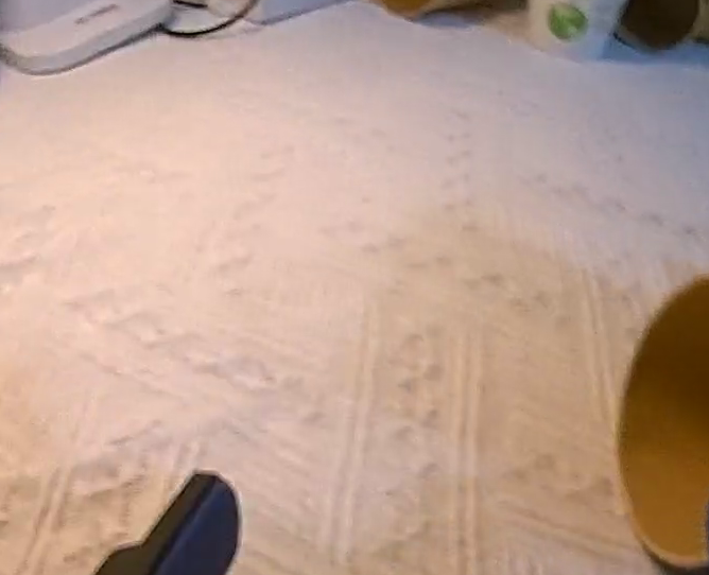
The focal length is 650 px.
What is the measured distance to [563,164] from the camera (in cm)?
27.8

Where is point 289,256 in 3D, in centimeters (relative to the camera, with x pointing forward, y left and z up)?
(21.9, 2.2, 1.1)

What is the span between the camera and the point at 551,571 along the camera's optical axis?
0.477ft

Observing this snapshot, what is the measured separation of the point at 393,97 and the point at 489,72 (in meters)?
0.068

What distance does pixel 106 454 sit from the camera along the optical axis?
0.159m

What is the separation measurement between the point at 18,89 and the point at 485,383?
26.7 centimetres

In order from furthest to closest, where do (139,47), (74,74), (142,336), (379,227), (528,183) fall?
(139,47), (74,74), (528,183), (379,227), (142,336)

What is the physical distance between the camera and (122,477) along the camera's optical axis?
6.08 inches

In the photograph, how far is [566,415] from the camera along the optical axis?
0.181 m

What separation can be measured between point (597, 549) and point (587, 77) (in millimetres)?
286

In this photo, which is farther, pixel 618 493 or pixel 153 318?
pixel 153 318

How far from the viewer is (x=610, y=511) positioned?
15.8 centimetres

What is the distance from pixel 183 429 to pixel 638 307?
0.157 metres

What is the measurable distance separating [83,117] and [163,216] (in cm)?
8.9

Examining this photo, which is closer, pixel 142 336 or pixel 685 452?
pixel 685 452

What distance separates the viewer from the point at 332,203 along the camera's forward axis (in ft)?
0.794

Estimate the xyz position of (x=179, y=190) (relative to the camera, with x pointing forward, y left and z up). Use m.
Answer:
(0.239, 0.067, 0.036)

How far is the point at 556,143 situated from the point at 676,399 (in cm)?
16.2

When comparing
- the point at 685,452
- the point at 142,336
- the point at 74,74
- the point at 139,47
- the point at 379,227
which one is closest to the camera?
the point at 685,452

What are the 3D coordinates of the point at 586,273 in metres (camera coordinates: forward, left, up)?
(0.227, -0.084, 0.006)

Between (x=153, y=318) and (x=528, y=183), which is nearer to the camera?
(x=153, y=318)

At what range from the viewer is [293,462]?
164 millimetres

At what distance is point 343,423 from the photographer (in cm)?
17.4
